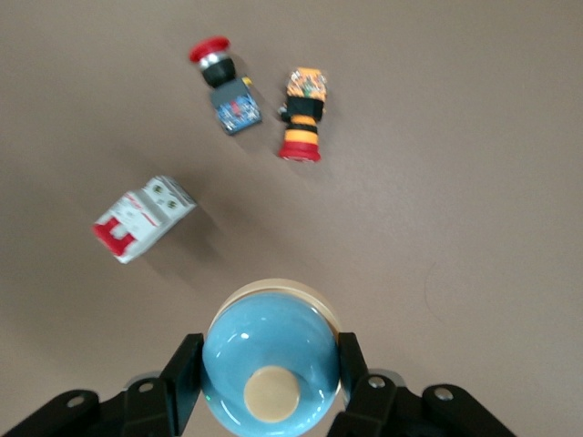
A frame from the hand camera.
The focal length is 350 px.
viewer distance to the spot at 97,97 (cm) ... 32.6
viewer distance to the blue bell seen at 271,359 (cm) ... 12.6
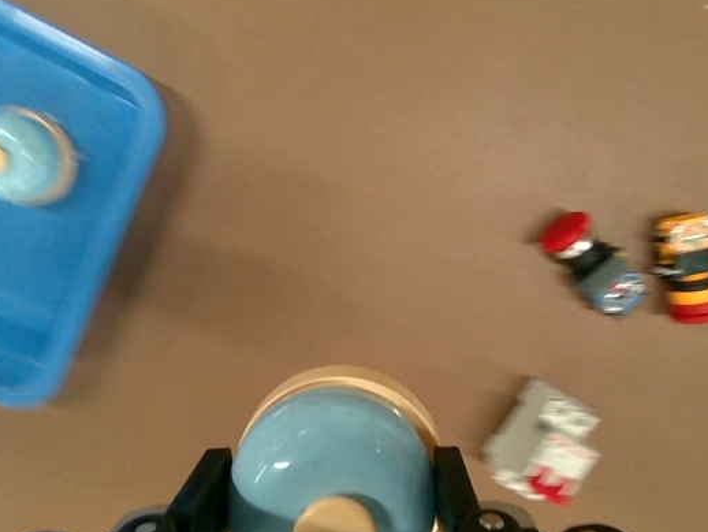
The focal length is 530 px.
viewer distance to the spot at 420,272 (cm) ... 39.7
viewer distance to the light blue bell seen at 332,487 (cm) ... 12.8
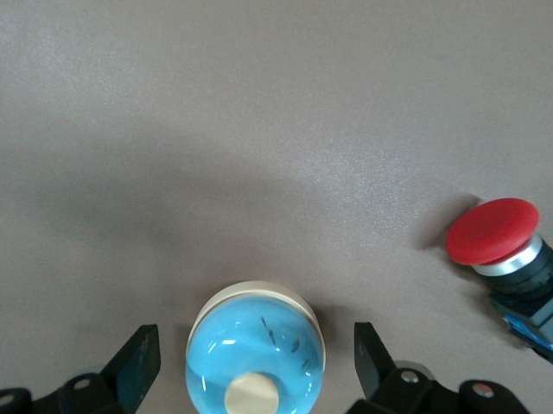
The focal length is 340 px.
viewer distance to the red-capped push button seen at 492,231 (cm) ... 13.7
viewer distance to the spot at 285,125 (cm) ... 15.6
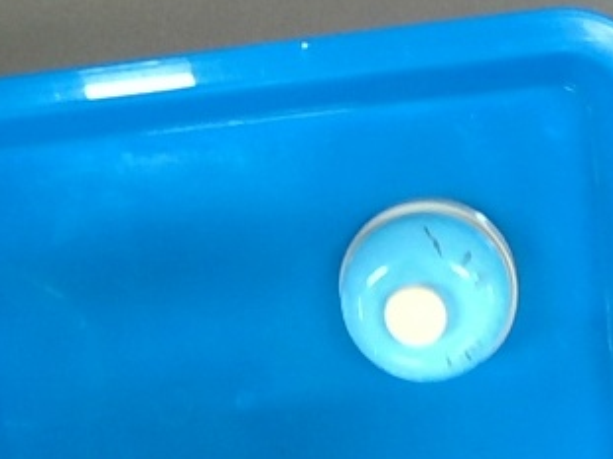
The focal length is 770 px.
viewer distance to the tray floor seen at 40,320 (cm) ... 32.4
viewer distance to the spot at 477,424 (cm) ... 28.7
